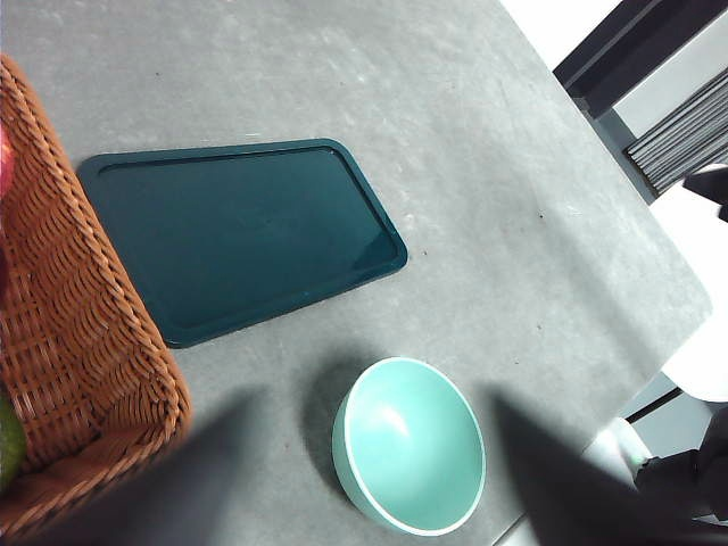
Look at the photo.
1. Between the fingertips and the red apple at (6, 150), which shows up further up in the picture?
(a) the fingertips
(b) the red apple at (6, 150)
b
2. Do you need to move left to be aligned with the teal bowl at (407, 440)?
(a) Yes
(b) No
b
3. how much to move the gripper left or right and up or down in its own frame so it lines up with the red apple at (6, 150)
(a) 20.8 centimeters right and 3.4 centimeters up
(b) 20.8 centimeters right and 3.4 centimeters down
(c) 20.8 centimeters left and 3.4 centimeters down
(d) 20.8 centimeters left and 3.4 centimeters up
d
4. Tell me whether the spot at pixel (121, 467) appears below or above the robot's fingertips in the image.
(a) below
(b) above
a
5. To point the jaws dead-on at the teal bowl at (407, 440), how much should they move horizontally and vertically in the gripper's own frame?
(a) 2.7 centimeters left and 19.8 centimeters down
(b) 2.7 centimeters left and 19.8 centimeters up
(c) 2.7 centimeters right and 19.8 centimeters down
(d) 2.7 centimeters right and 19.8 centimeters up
c
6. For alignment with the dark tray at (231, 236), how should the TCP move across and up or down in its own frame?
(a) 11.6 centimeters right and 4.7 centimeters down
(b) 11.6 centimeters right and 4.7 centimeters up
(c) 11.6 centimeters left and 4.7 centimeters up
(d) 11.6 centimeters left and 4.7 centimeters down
d
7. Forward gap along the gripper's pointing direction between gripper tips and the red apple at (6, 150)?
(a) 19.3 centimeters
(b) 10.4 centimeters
a
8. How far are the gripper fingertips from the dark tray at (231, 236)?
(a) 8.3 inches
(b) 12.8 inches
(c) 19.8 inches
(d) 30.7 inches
b
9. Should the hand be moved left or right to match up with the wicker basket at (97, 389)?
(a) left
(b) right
a
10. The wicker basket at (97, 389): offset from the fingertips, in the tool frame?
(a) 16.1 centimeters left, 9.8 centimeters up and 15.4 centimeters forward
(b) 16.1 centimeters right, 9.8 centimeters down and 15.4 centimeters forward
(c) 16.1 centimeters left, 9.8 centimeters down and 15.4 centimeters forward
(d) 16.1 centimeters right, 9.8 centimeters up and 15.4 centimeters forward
c
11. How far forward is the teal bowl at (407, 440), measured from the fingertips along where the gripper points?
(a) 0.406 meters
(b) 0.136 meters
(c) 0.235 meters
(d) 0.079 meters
c
